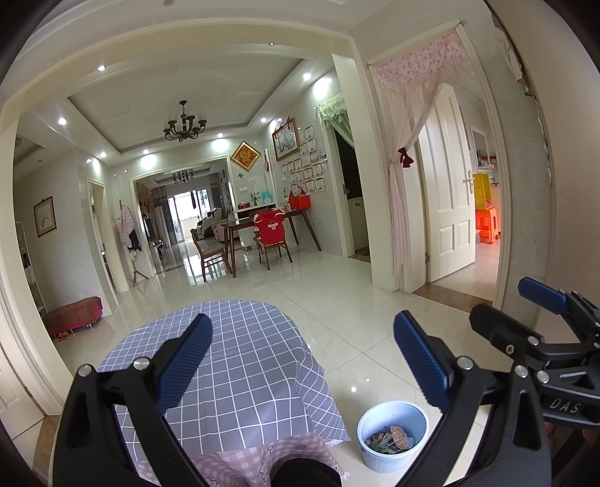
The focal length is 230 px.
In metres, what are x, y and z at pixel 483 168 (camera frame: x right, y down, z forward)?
(2.843, -1.301, 2.620)

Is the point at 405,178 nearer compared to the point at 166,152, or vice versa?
the point at 405,178

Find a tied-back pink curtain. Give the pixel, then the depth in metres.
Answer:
(401, 180), 1.588 metres

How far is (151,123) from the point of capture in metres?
2.551

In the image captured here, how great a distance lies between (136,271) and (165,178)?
2.246 metres

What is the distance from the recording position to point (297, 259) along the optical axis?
3.390 meters

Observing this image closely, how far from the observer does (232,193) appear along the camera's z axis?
177.93 inches

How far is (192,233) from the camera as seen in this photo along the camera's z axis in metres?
3.086

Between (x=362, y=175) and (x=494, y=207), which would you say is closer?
(x=362, y=175)

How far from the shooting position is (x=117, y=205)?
328.6 centimetres

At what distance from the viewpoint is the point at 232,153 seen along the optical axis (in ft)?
14.282

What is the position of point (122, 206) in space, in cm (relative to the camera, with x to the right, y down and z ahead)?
(-337.0, -83.4, 324.9)

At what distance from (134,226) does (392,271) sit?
426.3 centimetres

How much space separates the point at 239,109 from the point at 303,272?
286.3cm

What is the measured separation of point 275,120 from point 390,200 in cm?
310.0

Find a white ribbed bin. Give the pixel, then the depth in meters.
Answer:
[391,438], 0.616 meters

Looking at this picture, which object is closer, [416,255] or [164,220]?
[416,255]

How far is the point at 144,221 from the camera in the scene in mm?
3852

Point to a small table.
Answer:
(240, 359)

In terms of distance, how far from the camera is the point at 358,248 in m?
3.205
